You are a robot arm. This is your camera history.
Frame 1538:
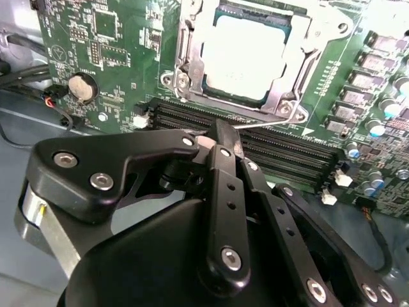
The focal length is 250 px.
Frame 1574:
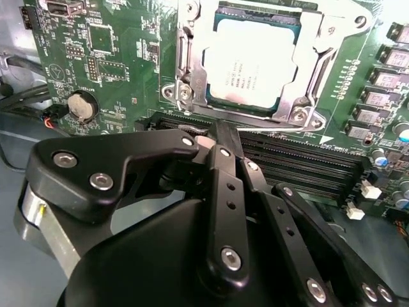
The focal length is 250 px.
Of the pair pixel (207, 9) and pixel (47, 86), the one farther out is pixel (47, 86).
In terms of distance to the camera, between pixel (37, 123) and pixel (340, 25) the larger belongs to pixel (37, 123).
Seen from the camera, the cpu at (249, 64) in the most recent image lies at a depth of 13.6 cm.
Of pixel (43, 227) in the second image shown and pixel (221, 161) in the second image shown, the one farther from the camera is pixel (221, 161) in the second image shown.
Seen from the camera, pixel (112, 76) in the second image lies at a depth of 17.0 cm.
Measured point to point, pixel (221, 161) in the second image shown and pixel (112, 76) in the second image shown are 10.5 cm apart.
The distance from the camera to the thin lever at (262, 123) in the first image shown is 17.9 cm.
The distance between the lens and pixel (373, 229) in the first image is 17.9 cm.
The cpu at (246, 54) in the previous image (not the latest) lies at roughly 14.8 cm from the camera.
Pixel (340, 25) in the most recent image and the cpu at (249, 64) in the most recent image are 4.6 cm apart.
